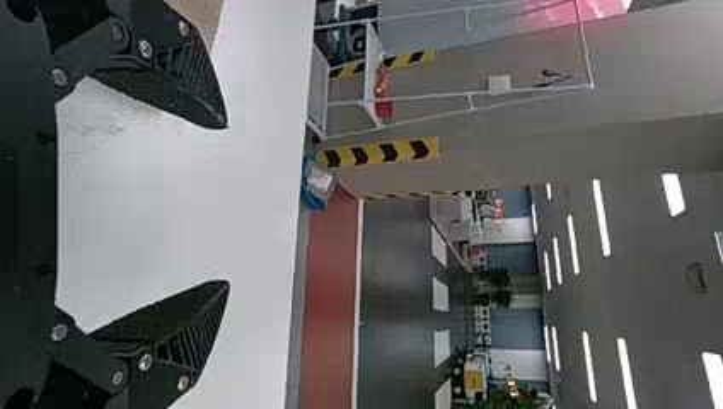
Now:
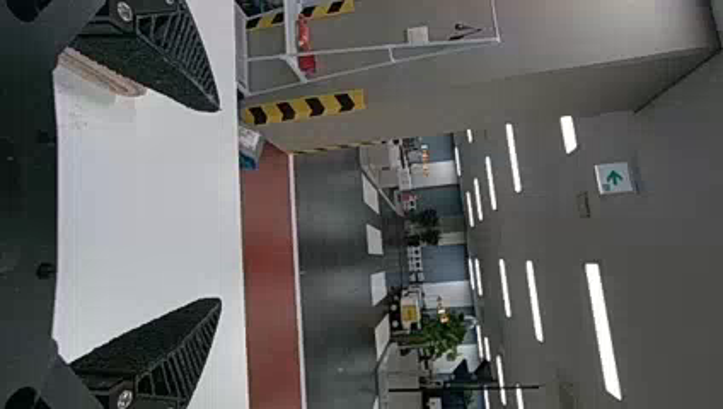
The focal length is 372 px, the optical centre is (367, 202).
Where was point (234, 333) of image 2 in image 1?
[270, 398]
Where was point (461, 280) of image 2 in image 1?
[534, 349]
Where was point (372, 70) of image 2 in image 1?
[449, 118]
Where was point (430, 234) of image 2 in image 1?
[501, 294]
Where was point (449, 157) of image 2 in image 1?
[525, 213]
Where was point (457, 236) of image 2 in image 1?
[531, 299]
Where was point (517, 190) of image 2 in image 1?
[606, 253]
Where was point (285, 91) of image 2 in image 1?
[360, 135]
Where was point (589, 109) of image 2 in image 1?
[699, 166]
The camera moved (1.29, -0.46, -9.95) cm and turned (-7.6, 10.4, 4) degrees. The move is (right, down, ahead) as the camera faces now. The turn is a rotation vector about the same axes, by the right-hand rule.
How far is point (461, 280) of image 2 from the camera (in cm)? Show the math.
Match in image 1: (534, 349)
Lens distortion: small
Without the rotation = (534, 349) rotated by (7.6, -10.4, -4) degrees = (461, 279)
Shift in y = 279 - 280 = -1 px, too small to triangulate
Estimated depth ≈ 1082.5 cm
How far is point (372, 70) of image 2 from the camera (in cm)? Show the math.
Match in image 1: (449, 118)
Lens distortion: small
Without the rotation = (449, 118) rotated by (7.6, -10.4, -4) degrees = (374, 63)
Shift in y = 63 - 70 = -7 px, too small to triangulate
Estimated depth ≈ 222.3 cm
